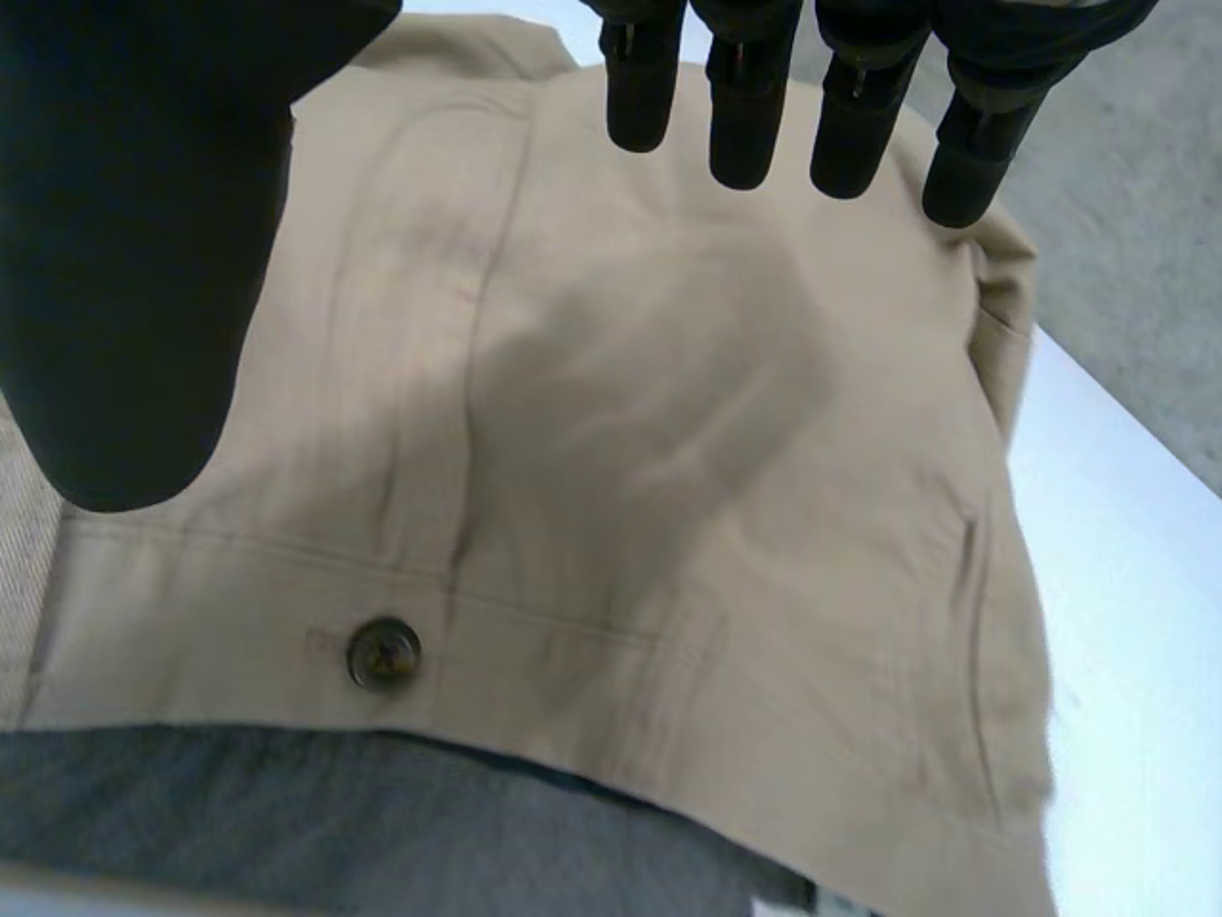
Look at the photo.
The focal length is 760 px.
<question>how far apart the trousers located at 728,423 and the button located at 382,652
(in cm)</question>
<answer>roughly 12.8 centimetres</answer>
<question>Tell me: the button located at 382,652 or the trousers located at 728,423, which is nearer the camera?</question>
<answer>Should be the button.</answer>
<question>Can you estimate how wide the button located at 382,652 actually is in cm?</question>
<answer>About 1.7 centimetres, judging by the image.</answer>
